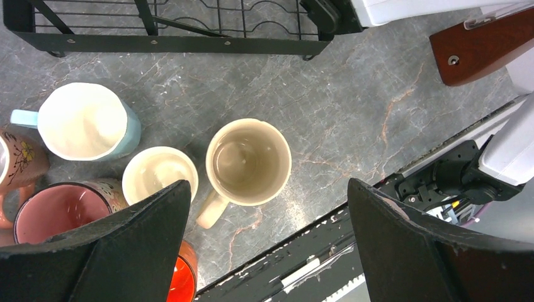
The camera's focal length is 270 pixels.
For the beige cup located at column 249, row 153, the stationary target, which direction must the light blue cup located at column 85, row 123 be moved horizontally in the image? Right.
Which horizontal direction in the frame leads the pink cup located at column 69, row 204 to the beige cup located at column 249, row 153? Right.
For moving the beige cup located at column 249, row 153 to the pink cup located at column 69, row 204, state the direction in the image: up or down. Down.
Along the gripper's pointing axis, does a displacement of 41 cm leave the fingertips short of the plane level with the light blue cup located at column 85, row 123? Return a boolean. False
